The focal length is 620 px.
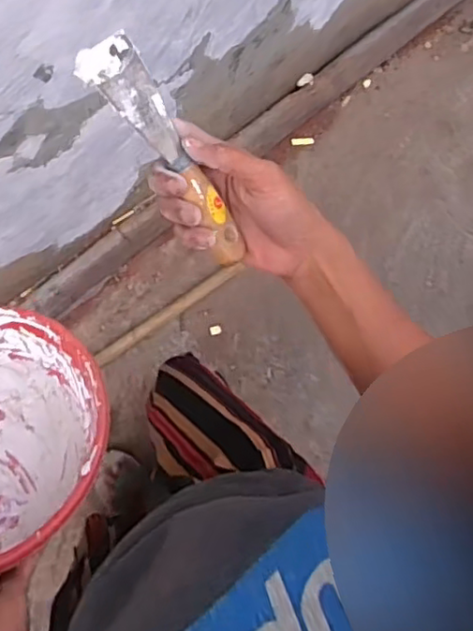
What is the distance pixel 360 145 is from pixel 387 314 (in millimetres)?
1229

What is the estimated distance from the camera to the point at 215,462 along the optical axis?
2.310 ft

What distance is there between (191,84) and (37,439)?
2.082 feet

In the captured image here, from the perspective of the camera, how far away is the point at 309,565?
310mm

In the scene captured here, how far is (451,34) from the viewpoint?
167.4cm

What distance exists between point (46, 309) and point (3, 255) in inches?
11.45

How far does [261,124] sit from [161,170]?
117.0cm

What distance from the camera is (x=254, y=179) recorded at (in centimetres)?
38.6

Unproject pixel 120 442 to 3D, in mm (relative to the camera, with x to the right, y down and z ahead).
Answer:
(-249, 244, 1380)

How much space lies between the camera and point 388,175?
5.160ft

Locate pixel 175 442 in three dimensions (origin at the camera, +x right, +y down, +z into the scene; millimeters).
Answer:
(-80, 145, 830)

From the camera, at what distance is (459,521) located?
285mm

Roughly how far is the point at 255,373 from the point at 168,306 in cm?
23.9

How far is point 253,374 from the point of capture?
1.448 meters

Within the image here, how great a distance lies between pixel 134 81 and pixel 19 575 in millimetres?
440

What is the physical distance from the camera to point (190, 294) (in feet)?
4.734

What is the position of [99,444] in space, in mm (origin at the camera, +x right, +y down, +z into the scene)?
(-136, 116, 641)

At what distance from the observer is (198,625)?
12.60 inches
